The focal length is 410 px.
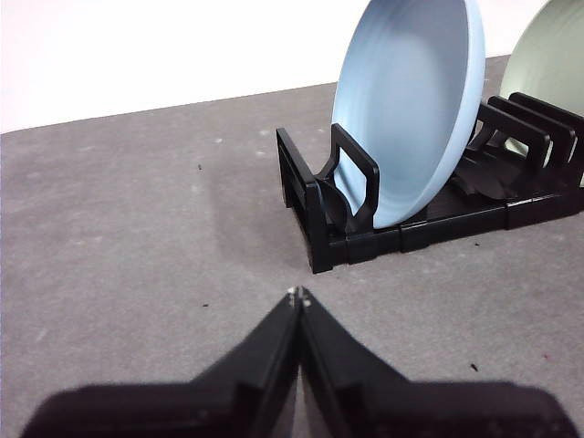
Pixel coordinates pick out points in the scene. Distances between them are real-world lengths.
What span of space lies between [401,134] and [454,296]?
138 millimetres

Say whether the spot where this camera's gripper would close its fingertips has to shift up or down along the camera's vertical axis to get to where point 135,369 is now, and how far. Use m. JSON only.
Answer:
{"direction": "down", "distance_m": 0.067}

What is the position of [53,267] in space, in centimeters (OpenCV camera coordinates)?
(-21.0, 4.1, 35.7)

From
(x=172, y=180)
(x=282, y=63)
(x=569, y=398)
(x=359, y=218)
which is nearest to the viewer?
(x=569, y=398)

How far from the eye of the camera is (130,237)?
38.7 centimetres

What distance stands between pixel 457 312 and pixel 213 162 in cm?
34.5

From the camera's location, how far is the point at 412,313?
0.917 feet

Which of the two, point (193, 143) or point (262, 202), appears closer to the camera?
point (262, 202)

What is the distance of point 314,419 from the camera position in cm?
9.8

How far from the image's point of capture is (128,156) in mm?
554

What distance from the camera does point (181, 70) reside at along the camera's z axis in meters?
0.718

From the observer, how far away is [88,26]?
0.653m

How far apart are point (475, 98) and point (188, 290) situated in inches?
9.41

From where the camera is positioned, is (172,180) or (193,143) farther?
(193,143)

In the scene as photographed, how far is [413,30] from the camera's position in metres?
0.335

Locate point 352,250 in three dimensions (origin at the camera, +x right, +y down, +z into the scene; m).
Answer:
(0.042, 0.024, 0.323)

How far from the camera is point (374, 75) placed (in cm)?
39.0

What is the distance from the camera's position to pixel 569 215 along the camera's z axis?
357 millimetres

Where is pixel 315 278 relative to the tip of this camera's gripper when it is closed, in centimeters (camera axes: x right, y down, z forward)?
(1.2, 1.9, 18.6)

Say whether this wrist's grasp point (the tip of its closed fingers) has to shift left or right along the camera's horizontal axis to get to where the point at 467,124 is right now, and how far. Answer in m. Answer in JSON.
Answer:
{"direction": "right", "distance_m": 0.101}

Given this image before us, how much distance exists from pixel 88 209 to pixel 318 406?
420 millimetres

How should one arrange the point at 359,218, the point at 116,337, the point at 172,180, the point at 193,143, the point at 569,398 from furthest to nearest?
1. the point at 193,143
2. the point at 172,180
3. the point at 359,218
4. the point at 116,337
5. the point at 569,398

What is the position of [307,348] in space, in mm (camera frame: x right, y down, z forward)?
(2, 31, 101)

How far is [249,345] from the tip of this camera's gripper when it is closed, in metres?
0.042

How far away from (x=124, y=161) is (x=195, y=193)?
156 mm

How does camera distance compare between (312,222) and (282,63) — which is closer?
(312,222)

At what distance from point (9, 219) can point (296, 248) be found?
313 mm
